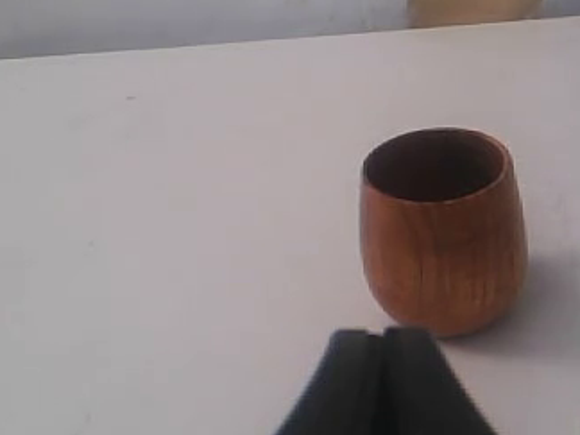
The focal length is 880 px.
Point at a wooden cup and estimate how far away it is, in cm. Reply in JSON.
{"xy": [443, 226], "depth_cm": 35.9}
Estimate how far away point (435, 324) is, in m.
0.38
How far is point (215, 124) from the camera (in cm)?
61.9
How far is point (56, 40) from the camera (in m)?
0.78
